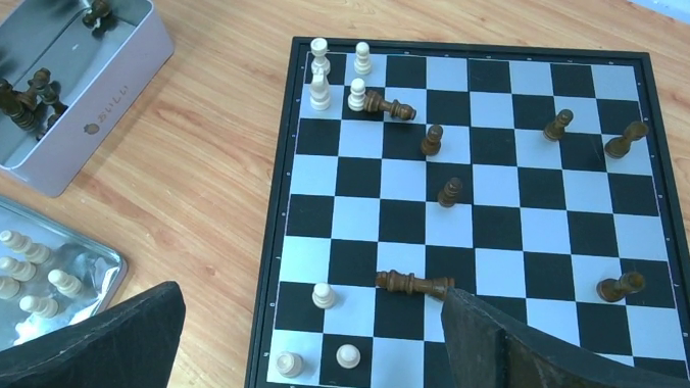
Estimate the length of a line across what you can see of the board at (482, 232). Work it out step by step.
Actual size ≈ 31.4 cm
Endpoints: (267, 223), (685, 242)
Apparent size = √((685 - 267)² + (242 - 223)²) = 418 px
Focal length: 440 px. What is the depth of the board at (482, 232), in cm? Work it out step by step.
Depth = focal length · actual size / apparent size = 440 · 31.4 / 418 = 33.1 cm
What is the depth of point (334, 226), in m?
0.337
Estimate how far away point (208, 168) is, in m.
0.381
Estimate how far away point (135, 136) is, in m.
0.394
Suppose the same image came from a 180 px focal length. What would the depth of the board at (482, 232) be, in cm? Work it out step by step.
Depth = focal length · actual size / apparent size = 180 · 31.4 / 418 = 13.5 cm
